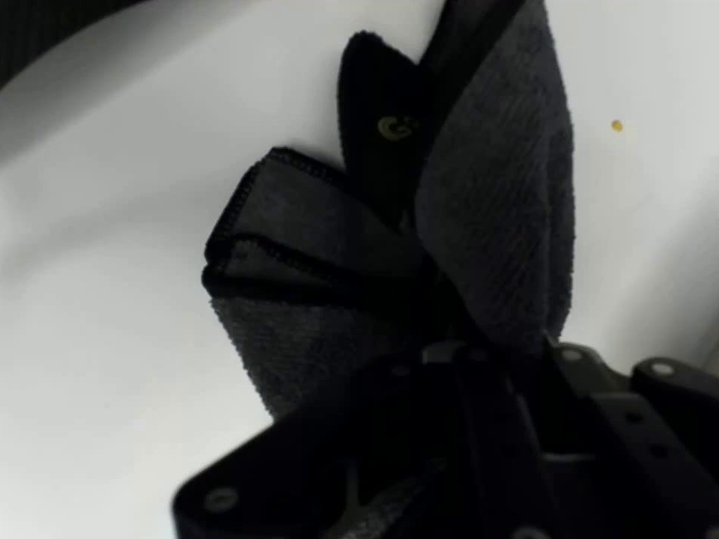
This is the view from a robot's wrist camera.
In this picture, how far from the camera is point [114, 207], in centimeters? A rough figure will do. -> Approx. 21 centimeters.
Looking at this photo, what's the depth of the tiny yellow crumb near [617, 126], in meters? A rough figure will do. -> Approx. 0.21 meters.
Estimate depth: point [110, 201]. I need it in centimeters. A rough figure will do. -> Approx. 21 centimeters.
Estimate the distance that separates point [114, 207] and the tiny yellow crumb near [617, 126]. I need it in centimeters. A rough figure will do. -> Approx. 20 centimeters.
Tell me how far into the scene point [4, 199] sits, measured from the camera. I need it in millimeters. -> Approx. 215 millimeters.
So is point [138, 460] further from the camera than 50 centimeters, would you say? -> No.
